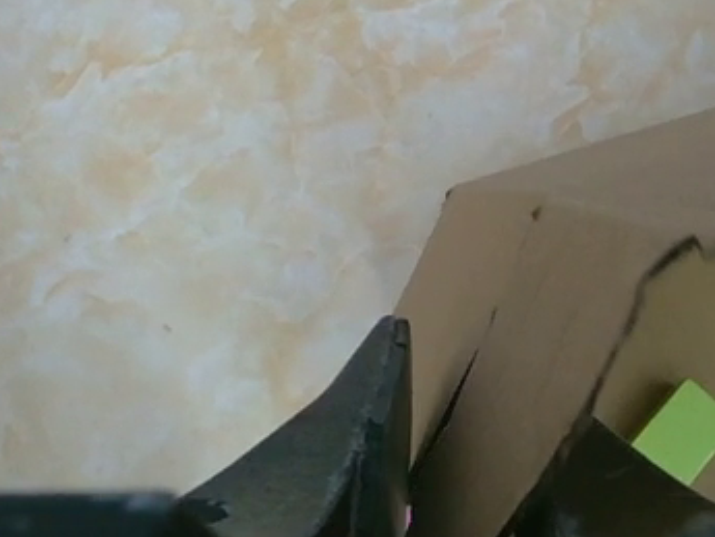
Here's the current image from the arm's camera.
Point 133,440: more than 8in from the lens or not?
yes
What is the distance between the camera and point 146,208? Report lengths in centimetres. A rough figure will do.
38
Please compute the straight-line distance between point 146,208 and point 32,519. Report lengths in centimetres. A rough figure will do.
36
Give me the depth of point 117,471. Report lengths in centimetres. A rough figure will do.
36
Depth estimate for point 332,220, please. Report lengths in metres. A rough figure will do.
0.37
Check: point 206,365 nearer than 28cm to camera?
no
